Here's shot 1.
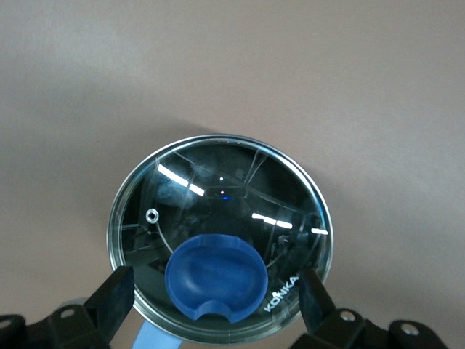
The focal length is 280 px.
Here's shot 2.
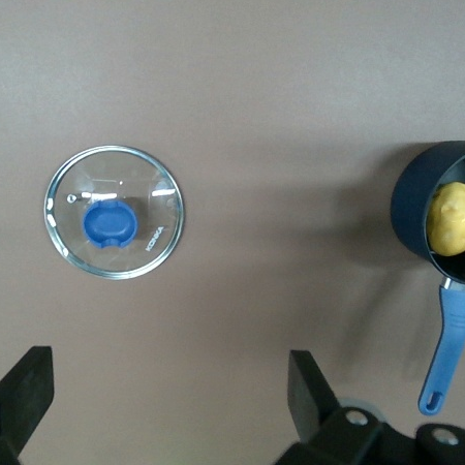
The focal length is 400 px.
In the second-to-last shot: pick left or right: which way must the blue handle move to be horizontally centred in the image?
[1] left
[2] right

[2]

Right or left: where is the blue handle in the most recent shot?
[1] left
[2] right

[2]

